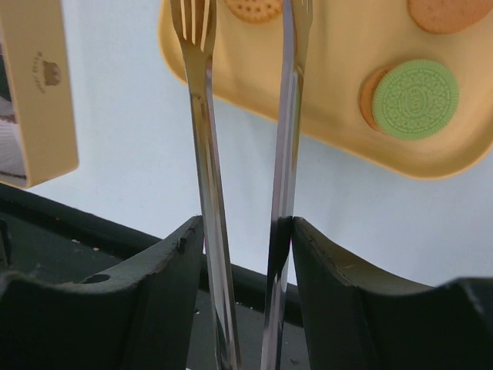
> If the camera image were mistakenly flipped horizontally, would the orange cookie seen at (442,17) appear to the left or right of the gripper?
left
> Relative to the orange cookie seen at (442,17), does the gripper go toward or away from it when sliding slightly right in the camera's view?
toward
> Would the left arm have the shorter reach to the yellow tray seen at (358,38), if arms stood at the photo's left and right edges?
no
